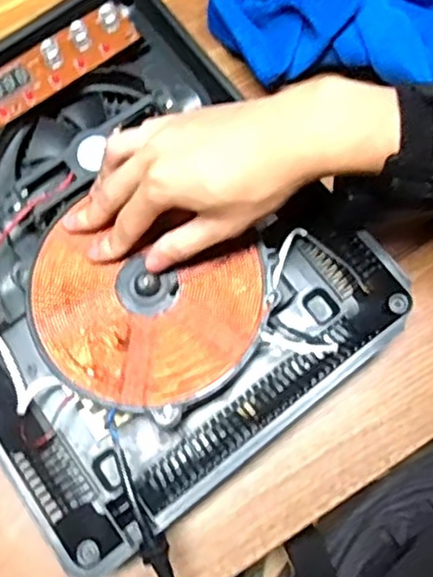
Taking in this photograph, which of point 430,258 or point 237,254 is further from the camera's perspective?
point 430,258

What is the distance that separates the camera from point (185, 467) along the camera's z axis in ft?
1.527

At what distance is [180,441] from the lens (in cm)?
46.5

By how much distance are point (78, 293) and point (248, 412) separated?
5.49 inches

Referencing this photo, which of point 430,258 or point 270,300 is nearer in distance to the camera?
point 270,300

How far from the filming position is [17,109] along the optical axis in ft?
1.583

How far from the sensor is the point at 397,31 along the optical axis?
0.498 m

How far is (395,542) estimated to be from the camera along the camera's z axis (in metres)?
0.567

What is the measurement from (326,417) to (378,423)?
0.036 meters

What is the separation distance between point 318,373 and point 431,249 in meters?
0.133

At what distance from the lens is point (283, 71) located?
1.694 ft

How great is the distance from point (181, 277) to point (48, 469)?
15.5 cm

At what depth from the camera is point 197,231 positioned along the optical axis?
1.361ft

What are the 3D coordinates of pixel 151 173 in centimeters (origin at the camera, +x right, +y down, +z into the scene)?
(-3.7, -6.8, 39.5)

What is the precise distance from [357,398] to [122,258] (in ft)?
0.628

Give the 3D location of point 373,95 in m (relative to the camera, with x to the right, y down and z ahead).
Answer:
(0.086, -0.107, 0.367)

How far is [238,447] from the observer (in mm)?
472

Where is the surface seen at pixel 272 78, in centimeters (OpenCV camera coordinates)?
(4.4, -16.4, 52.0)

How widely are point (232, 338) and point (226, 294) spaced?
0.028 metres

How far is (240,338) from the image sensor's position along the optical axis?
0.444 meters
